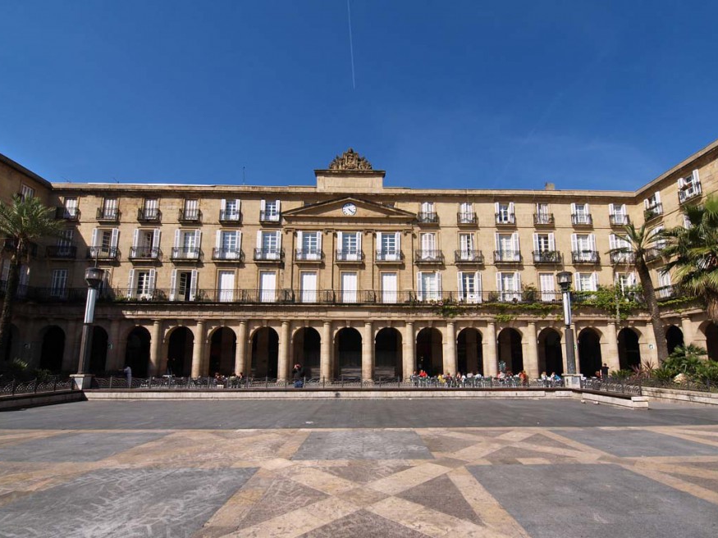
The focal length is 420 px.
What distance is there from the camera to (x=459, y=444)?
980 cm

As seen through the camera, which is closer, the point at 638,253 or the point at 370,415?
the point at 370,415

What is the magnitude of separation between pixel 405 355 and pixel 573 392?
12650 millimetres

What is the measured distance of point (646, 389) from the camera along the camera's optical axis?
69.6 feet

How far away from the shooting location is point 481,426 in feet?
40.3

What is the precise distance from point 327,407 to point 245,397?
6004 millimetres

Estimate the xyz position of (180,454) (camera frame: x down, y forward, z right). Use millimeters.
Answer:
(3908, 8888, -3751)

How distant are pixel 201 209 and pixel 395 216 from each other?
53.3 feet

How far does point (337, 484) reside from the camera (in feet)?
22.3

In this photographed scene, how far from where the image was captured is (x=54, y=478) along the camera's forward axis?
23.9 ft

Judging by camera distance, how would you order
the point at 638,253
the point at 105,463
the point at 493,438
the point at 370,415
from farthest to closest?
the point at 638,253 → the point at 370,415 → the point at 493,438 → the point at 105,463

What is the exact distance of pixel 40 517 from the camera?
562cm

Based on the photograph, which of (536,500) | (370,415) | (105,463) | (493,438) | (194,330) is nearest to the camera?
(536,500)

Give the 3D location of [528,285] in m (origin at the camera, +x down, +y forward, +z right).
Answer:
(1.38, 33.79, 13.94)

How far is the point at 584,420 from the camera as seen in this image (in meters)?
13.4

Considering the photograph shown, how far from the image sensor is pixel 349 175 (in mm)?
35912

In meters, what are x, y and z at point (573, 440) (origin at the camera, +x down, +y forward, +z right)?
(4.22, 10.10, 5.27)

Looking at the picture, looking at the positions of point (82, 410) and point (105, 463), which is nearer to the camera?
point (105, 463)

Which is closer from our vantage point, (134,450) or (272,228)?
(134,450)

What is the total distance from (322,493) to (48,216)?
34.1 m

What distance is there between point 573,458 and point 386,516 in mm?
5014

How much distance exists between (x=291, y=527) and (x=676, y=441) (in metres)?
9.86

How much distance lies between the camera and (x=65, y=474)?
7.54 meters
